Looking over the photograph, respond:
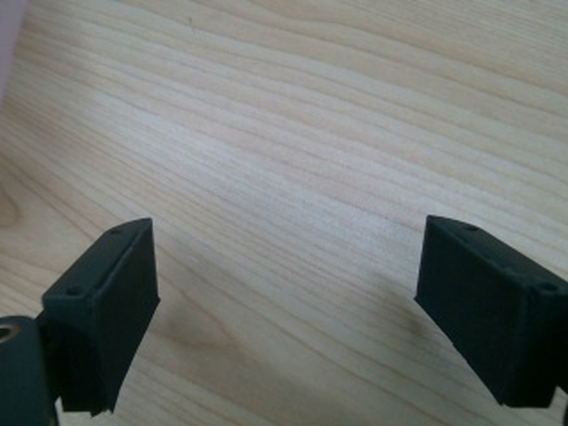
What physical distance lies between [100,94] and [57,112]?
0.016 meters

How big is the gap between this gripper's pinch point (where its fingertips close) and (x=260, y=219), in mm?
13

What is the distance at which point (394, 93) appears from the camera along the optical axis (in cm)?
14.5

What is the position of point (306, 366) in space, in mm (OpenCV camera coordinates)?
(6, 41, 104)

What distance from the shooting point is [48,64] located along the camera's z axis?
0.144 meters

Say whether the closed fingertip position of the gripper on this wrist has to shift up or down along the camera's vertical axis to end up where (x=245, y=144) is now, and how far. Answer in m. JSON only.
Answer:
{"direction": "up", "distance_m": 0.032}

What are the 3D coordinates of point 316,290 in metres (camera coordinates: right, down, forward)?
(0.009, 0.022, 0.113)

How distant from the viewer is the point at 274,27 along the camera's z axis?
156mm

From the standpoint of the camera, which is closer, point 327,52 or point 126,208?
point 126,208

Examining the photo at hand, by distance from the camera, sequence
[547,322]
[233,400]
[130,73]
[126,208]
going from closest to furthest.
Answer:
[547,322]
[233,400]
[126,208]
[130,73]

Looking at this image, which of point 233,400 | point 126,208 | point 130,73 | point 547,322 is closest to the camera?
point 547,322

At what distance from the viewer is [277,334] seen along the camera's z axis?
0.350 feet

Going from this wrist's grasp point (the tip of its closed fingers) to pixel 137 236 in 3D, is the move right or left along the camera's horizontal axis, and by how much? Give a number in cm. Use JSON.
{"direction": "left", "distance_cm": 3.2}

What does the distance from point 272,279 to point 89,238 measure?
0.058 meters

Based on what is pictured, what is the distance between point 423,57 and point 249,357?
0.418ft

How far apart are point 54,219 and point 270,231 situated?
6.9 centimetres

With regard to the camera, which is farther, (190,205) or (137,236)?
(190,205)

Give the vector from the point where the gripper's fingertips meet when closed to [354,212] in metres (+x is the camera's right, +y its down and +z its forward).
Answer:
(0.022, -0.009, 0.011)

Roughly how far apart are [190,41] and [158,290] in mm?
100

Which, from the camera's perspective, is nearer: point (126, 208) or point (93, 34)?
point (126, 208)

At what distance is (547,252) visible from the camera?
121 millimetres

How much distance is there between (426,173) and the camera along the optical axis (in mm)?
131

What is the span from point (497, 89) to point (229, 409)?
0.142 metres

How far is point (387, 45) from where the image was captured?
0.154 metres

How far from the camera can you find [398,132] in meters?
0.137

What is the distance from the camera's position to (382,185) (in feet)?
0.421

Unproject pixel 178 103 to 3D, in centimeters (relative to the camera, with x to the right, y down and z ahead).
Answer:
(-3.9, -4.0, 13.8)
